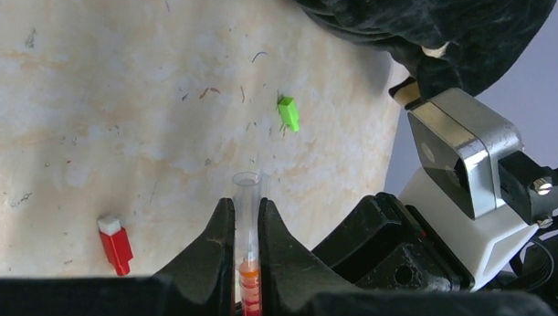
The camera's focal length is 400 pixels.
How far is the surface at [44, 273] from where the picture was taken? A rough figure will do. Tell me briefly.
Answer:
Somewhere near 8 inches.
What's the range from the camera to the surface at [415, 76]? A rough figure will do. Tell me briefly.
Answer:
Estimated at 18 inches.
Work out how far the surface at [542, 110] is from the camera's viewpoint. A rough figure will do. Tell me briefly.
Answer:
Estimated at 26 inches.
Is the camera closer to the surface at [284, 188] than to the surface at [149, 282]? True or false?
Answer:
false
